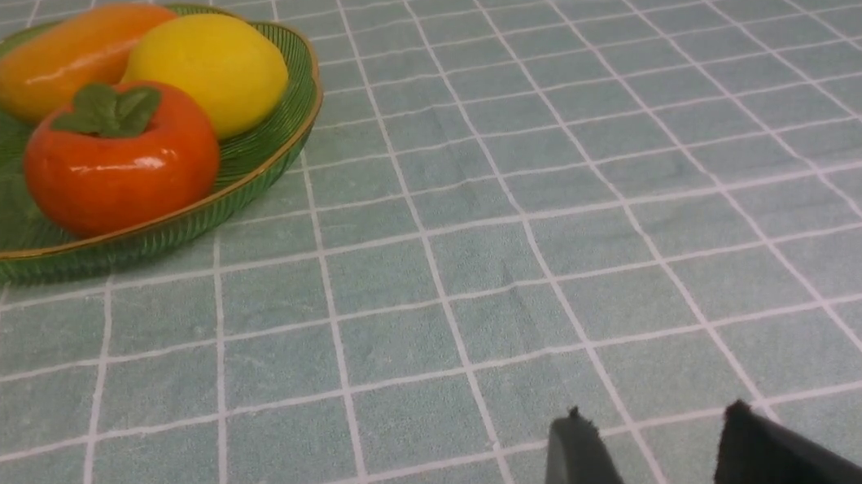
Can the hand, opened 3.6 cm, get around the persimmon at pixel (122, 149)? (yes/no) no
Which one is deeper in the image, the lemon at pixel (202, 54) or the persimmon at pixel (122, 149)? the lemon
